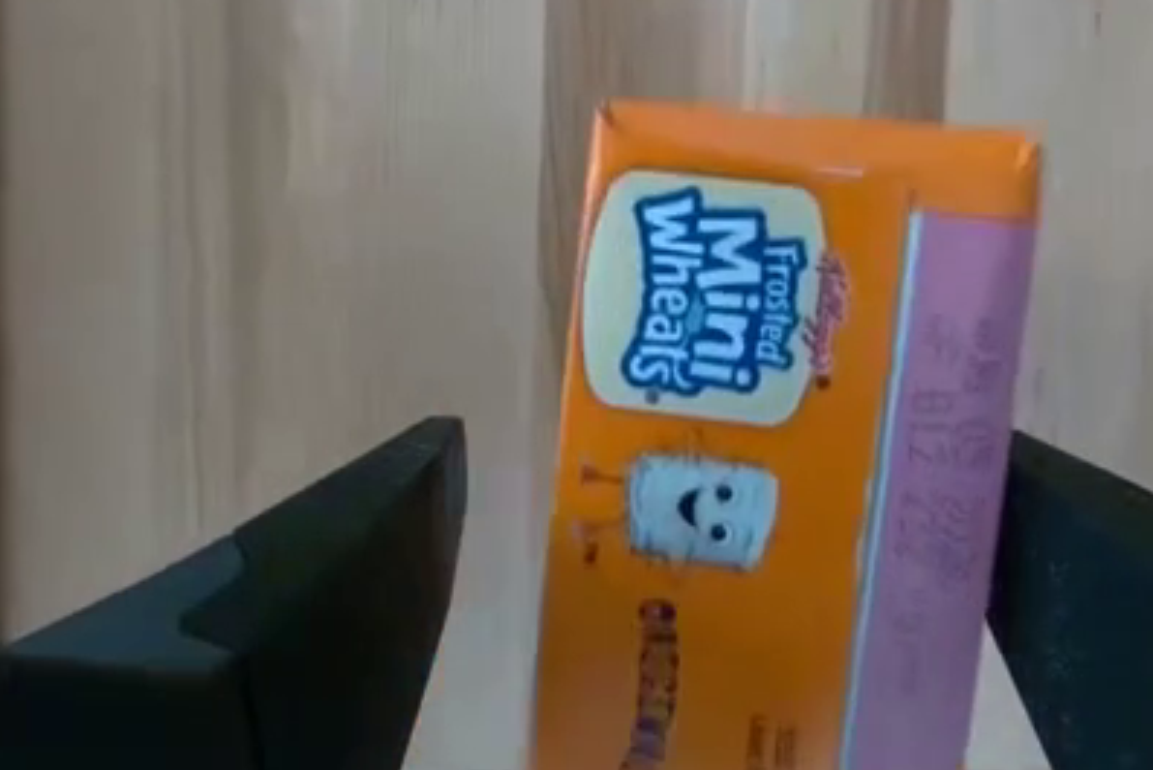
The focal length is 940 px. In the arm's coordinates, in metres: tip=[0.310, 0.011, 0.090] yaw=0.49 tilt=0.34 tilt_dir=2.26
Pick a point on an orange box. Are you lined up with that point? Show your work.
Orange box: at (808, 245)
Going straight down, the gripper lands at: (723, 465)
Gap right in the picture ~ 0.007 m
Gap up in the picture ~ 0.024 m
Picture right, in the arm's axes = (cos(yaw), sin(yaw)) = (cos(0.49), sin(0.49)) = (0.882, 0.471)
Picture up, in the arm's axes = (-sin(yaw), cos(yaw)) = (-0.471, 0.882)
Move = gap right * picture right + gap up * picture up = 0.007 * (0.882, 0.471) + 0.024 * (-0.471, 0.882) = (-0.005, 0.024) m
Goal = tip + move = (0.310, 0.011) + (-0.005, 0.024) = (0.305, 0.035) m
Distance to move = sqrt((-0.005)**2 + 0.024**2) = 0.025 m
Lined up (within 0.02 m)? 0.025 >= 0.02, so no
